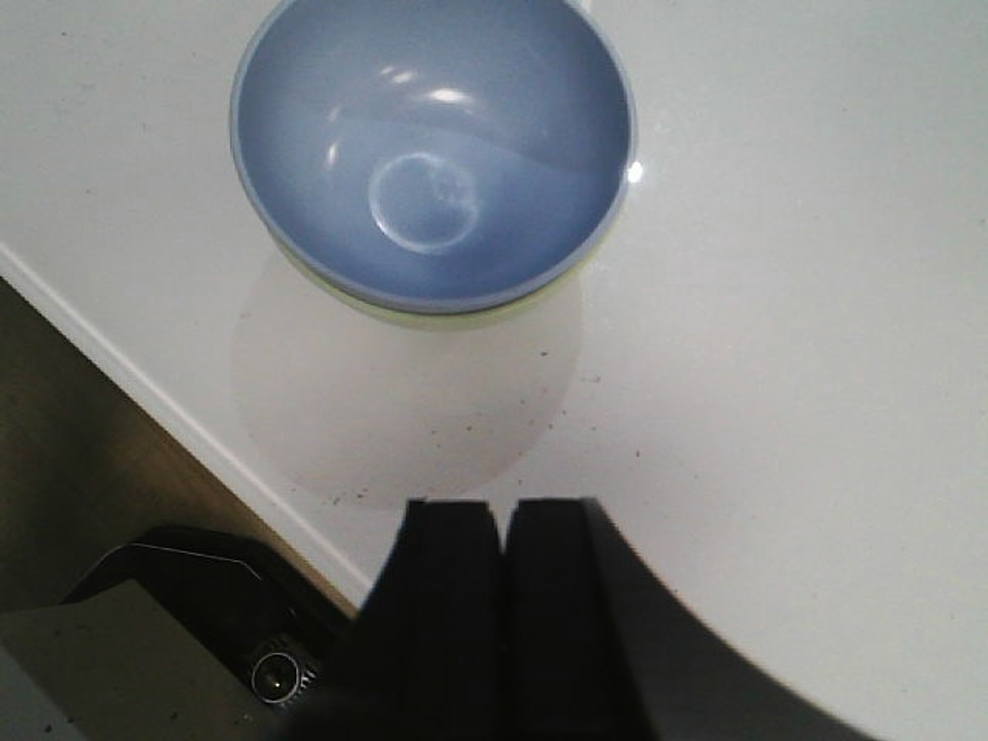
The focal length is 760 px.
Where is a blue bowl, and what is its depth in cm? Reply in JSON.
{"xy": [434, 147], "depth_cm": 32.1}
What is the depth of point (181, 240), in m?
0.321
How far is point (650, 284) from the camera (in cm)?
31.7
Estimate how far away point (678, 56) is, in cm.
35.4
